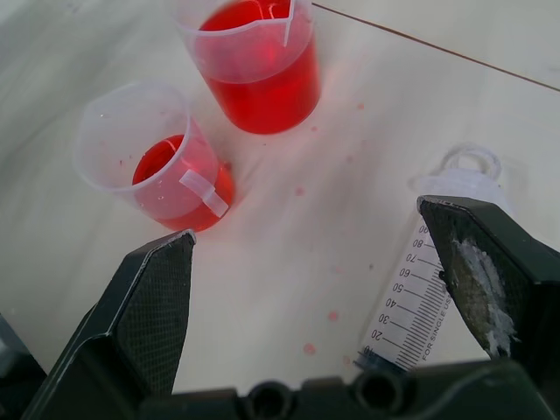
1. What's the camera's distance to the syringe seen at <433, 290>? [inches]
It's roughly 7.9 inches from the lens.
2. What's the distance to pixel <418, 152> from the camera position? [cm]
24.0 centimetres or so.
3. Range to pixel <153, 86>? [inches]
Maybe 8.5 inches.
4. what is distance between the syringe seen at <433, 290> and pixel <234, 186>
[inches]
Roughly 6.0 inches in a straight line.
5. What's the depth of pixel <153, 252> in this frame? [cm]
7.8 centimetres or so.
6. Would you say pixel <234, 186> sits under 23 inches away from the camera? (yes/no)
Yes.
